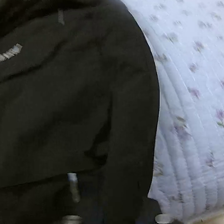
Prompt: Point x=134, y=43 is how far from the camera?
(A) 0.069 m
(B) 0.112 m
(C) 0.182 m
Response: C

Prompt: Depth check: which is nearer the camera, point x=3, y=44 or point x=8, y=202?
(A) point x=8, y=202
(B) point x=3, y=44
Response: A

Prompt: is point x=53, y=208 behind point x=98, y=91 depth-wise
(A) Yes
(B) No
Response: B

Prompt: What's the z-distance of point x=194, y=141 from the camera?
(A) 0.230 m
(B) 0.156 m
Response: B

